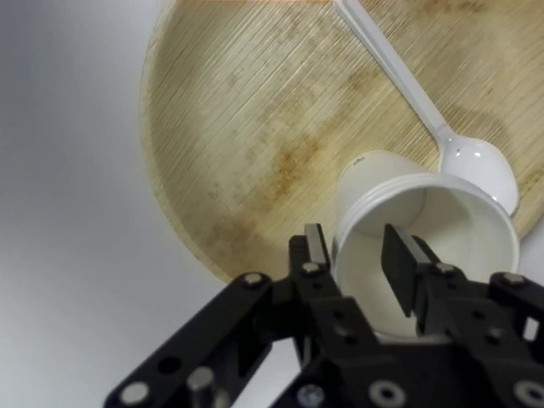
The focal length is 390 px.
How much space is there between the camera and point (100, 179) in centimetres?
29.8

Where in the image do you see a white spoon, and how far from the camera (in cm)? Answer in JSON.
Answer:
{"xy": [408, 84], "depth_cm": 22.3}

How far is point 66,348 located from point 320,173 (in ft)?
0.910

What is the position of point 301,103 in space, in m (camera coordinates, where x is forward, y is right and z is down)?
(0.244, 0.019, -0.063)

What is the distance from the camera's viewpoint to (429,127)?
0.770 feet

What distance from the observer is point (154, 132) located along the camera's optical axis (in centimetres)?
23.4

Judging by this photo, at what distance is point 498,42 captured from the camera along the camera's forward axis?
8.44 inches

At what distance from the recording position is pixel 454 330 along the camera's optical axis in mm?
92

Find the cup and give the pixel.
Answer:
[468, 237]

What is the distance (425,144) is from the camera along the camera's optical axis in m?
0.244

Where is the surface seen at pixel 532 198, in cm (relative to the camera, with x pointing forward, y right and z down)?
(23.4, 15.9, -0.3)

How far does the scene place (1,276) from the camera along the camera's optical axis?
1.090 feet

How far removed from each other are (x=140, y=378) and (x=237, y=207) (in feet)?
0.619

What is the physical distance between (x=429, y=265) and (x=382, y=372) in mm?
63

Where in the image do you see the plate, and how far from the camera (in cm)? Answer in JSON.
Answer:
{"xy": [238, 113], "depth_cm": 24.9}

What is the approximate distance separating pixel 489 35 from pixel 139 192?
253 millimetres

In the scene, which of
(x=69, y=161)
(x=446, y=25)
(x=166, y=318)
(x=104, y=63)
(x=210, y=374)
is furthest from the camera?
(x=166, y=318)

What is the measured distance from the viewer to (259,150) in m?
0.256

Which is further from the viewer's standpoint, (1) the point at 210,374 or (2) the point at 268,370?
(2) the point at 268,370
